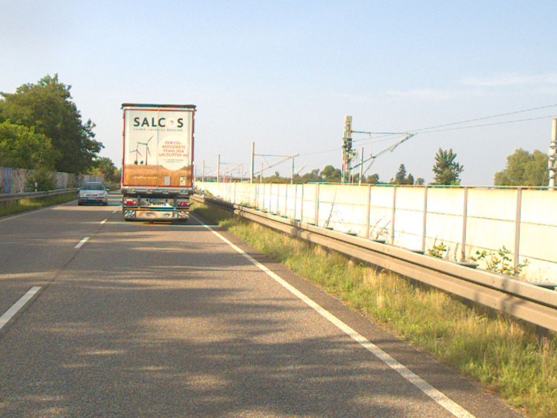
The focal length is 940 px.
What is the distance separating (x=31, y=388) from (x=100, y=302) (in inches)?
190

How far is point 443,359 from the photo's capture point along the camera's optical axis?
864 centimetres

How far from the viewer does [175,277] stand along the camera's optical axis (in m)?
15.1

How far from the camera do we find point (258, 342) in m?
9.27

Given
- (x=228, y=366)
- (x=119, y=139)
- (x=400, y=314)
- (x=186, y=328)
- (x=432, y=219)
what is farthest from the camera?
(x=432, y=219)

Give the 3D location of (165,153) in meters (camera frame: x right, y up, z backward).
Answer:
(-3.87, 1.80, -32.16)

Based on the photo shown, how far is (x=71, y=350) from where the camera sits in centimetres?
847

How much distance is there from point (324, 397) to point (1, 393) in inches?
92.3

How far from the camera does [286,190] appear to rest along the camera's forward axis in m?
80.0

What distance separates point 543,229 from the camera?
29498mm

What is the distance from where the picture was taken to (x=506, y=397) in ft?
23.7

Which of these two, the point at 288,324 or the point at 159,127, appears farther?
the point at 159,127

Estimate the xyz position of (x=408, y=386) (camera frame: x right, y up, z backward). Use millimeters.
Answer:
(986, -1295, -7449)

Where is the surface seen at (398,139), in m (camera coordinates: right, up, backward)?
(7.22, 4.01, -58.08)

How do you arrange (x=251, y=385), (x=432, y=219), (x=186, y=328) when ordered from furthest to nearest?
(x=432, y=219) → (x=186, y=328) → (x=251, y=385)

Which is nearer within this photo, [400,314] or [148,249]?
[400,314]

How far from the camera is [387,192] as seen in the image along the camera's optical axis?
47.4 metres

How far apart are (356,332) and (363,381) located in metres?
2.48

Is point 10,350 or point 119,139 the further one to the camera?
point 119,139

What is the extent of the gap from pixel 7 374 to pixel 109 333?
2.19 meters

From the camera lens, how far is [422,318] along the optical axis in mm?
10593

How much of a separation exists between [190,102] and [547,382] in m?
25.8

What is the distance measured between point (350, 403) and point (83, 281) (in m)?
8.12
